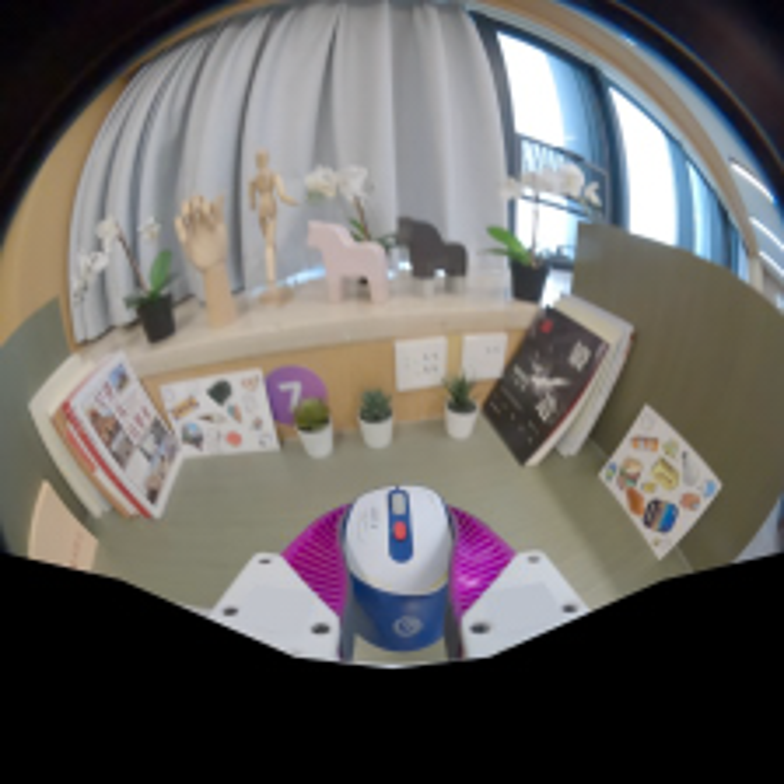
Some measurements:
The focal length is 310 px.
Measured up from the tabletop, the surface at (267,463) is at 0 centimeters.
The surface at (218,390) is 12 centimeters above the tabletop.
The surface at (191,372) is 16 centimeters above the tabletop.
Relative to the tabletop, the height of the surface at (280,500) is 0 centimeters.
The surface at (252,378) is 13 centimeters above the tabletop.
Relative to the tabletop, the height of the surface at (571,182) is 46 centimeters.
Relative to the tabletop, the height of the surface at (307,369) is 14 centimeters.
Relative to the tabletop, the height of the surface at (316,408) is 8 centimeters.
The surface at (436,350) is 14 centimeters above the tabletop.
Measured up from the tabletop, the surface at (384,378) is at 10 centimeters.
